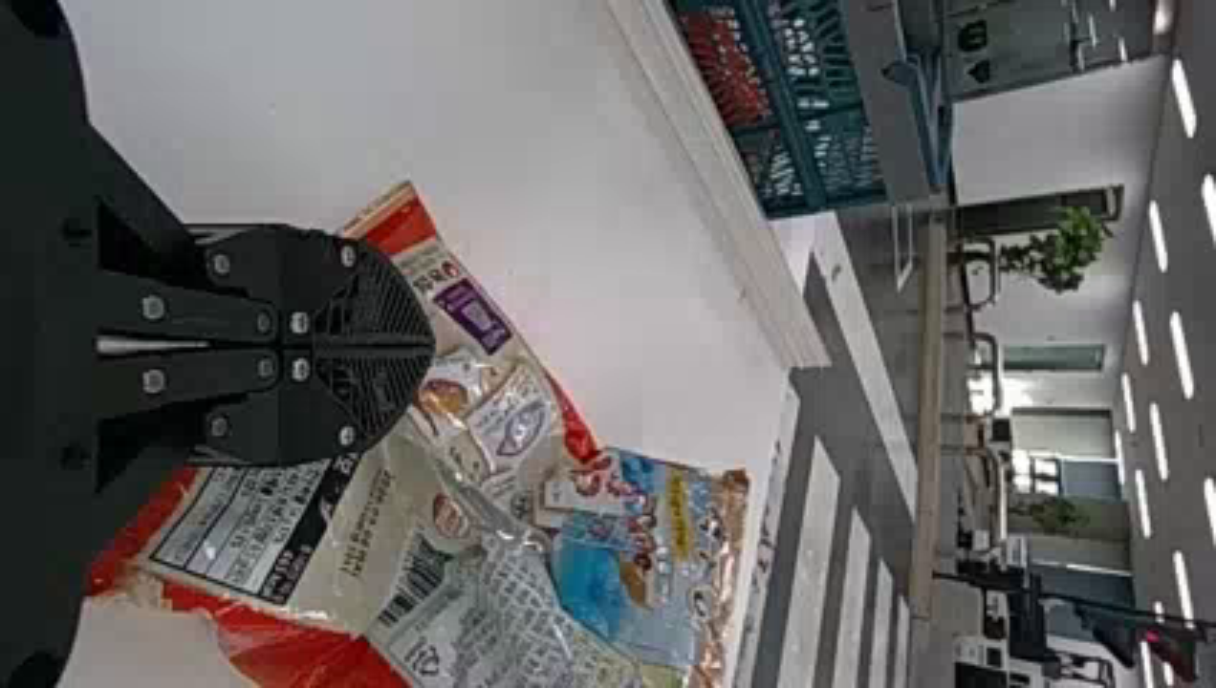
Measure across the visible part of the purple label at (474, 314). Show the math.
Actual size ≈ 3.5 cm
Endpoints: (447, 287), (502, 341)
Apparent size = √((502 − 447)² + (341 − 287)²) = 77 px
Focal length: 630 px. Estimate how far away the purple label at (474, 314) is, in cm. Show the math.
Distance from the camera = focal length × actual size ÷ apparent size = 630 × 3.5 ÷ 77 = 28.6 cm
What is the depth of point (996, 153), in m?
8.89
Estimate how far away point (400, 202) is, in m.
0.25
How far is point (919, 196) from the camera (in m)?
0.47
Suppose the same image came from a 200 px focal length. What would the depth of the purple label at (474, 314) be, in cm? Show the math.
Distance from the camera = focal length × actual size ÷ apparent size = 200 × 3.5 ÷ 77 = 9.1 cm
